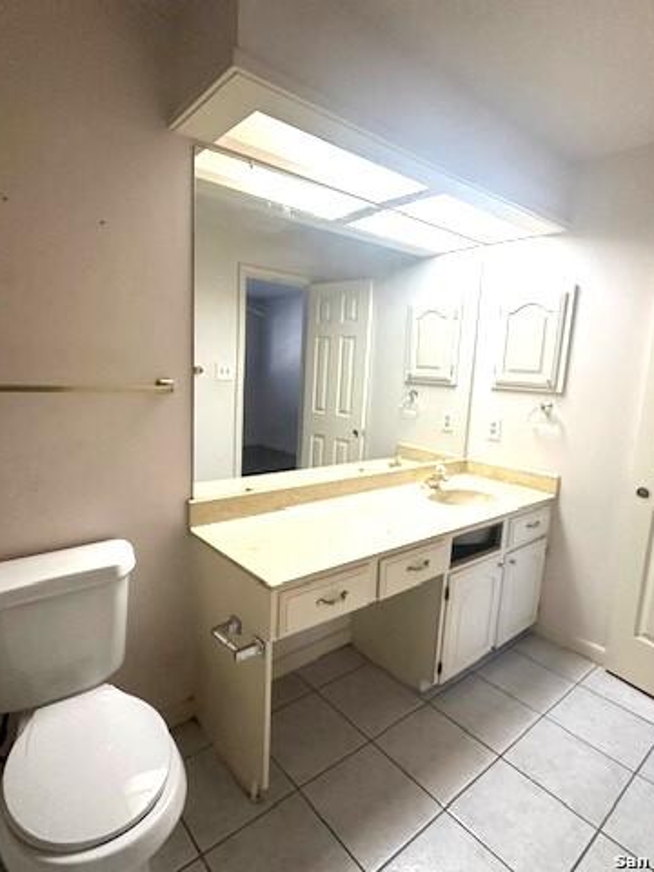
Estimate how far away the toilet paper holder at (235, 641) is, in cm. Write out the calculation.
Edges: (221, 621), (255, 657)
Actual span ≈ 15.4 cm
Span in pixels = sqrt((255 - 221)^2 + (657 - 621)^2) = 50 px
Focal length ≈ 430 px
Distance = focal length * actual span / span in pixels = 430 * 15.4 / 50 = 132.4 cm
